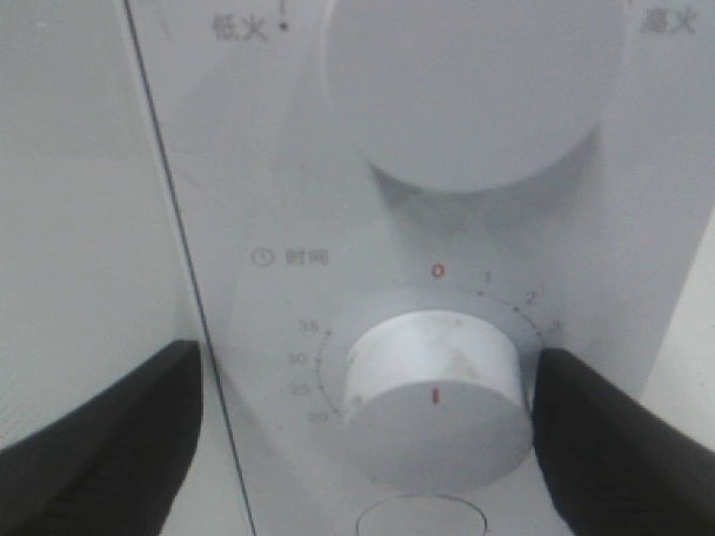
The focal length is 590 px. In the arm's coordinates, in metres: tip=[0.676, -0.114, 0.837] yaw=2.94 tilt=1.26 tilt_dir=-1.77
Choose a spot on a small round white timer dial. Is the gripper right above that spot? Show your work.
Small round white timer dial: pixel (438, 423)
Where the gripper would land: (377, 385)
Gap right in the picture ≈ 0.011 m
Gap up in the picture ≈ -0.012 m
Picture right, in the arm's axes = (cos(yaw), sin(yaw)) = (cos(2.94), sin(2.94)) = (-0.980, 0.200)
Picture up, in the arm's axes = (-sin(yaw), cos(yaw)) = (-0.200, -0.980)
Move = gap right × picture right + gap up × picture up = 0.011 × (-0.980, 0.200) + (-0.012) × (-0.200, -0.980) = (-0.008, 0.014) m
New position = tip + move = (0.676, -0.114) + (-0.008, 0.014) = (0.668, -0.100) m
Distance to move = √((-0.008)² + 0.014²) = 0.016 m
Lined up (within 0.02 m)? 0.016 < 0.02, so yes
